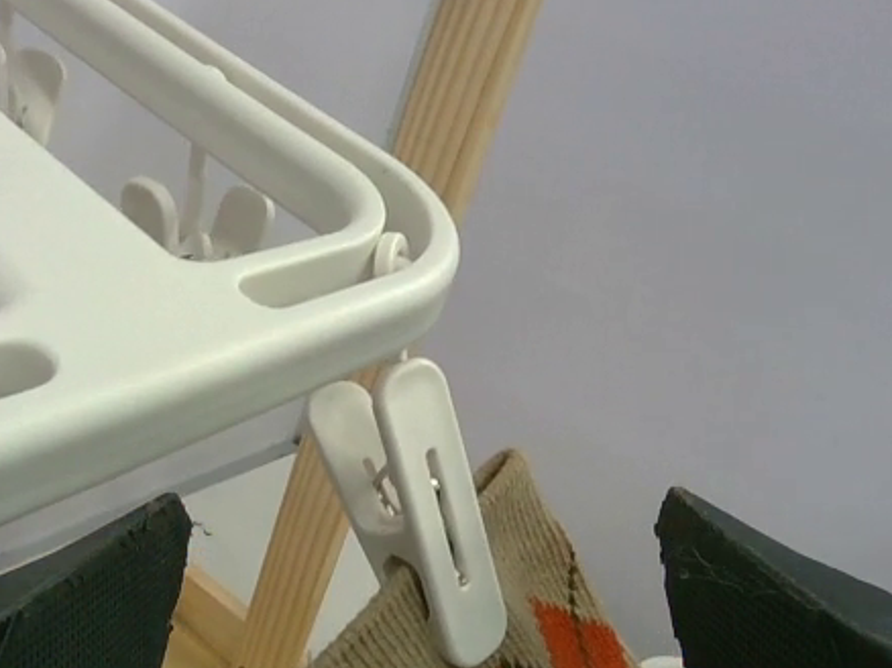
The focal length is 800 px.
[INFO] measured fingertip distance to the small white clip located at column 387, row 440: 0.016 m.
